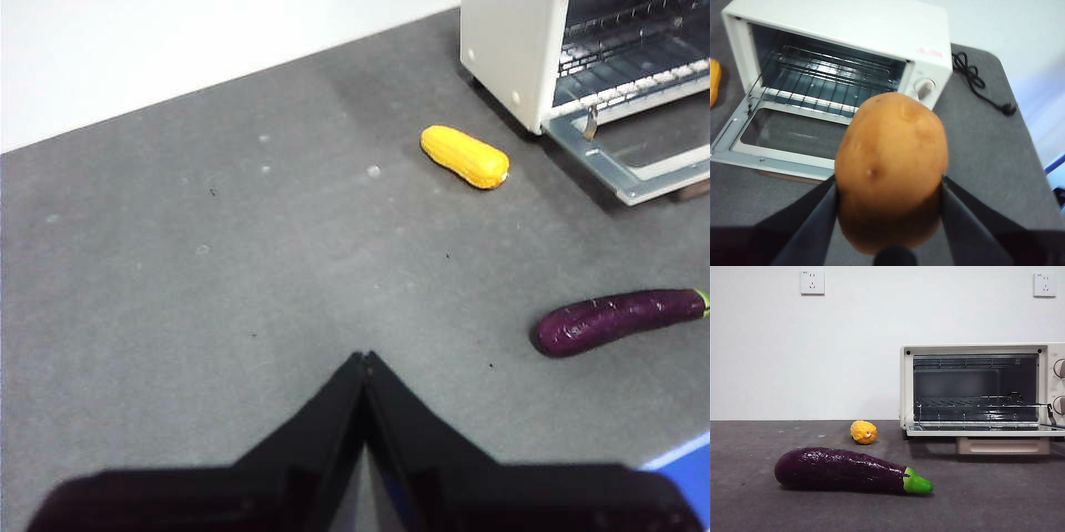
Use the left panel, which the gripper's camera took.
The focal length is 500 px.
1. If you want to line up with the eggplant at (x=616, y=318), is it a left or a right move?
right
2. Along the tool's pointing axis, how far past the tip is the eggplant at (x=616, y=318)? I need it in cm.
27.5
